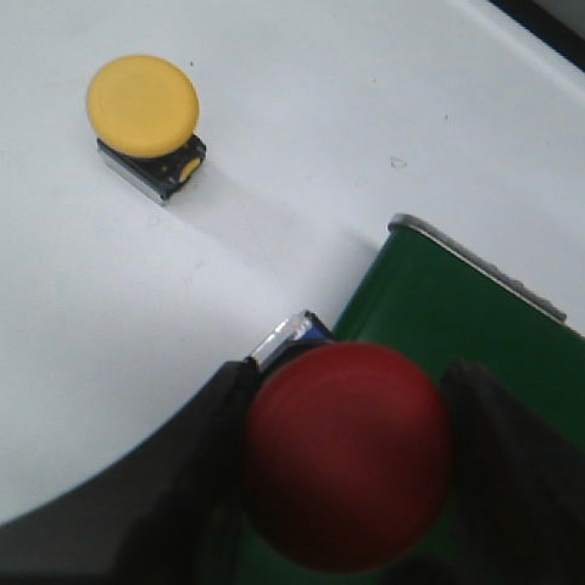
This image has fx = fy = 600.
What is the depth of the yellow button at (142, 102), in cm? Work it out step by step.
Real size: about 3.8 cm
Edge pixels: (142, 55), (142, 157)
Size in pixels = 157 - 55 = 102 px
Depth = focal length * real size / size in pixels = 600 * 3.8 / 102 = 22.4 cm
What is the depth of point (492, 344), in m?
0.24
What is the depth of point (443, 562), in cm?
19.8
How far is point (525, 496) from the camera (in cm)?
8.1
